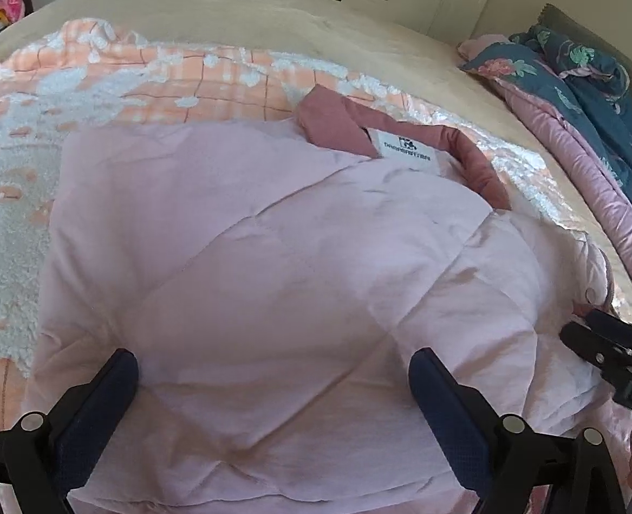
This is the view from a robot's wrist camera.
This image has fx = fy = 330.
**Give me the difference in range between the surface at (423, 102) and the surface at (83, 104), the first being farther. [centimetres] Number only.**
22.4

**What depth would a depth sensor at the camera report for the surface at (246, 365)? [centimetres] Number only.**
10.4

**I'm checking: the surface at (443, 385) further than 5.2 cm from the camera? Write 1 for yes and 0 for no.**
1

**How far away does the surface at (70, 37) sit from the point where this was shot? [centimetres] Number only.**
25.5

**If you measured straight from the surface at (423, 102) to the surface at (147, 428) with a ruler, what would you get? [centimetres] Number only.**
53.8

**Calculate the distance from the surface at (70, 37) to the surface at (487, 404). [centimetres] Number only.**
49.1

**Estimate depth: the surface at (147, 428). [centimetres] Number only.**
8.4

